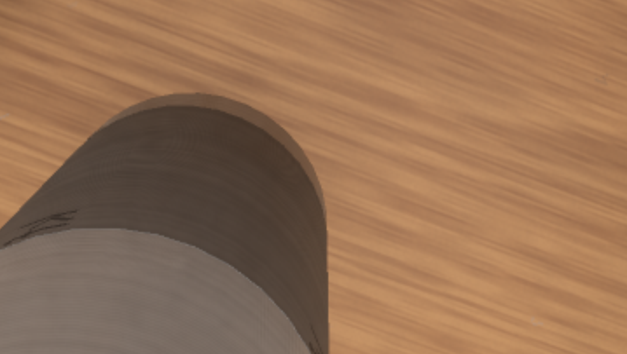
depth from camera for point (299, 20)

9.1 inches

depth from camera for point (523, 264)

9.5 inches

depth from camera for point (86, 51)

9.1 inches

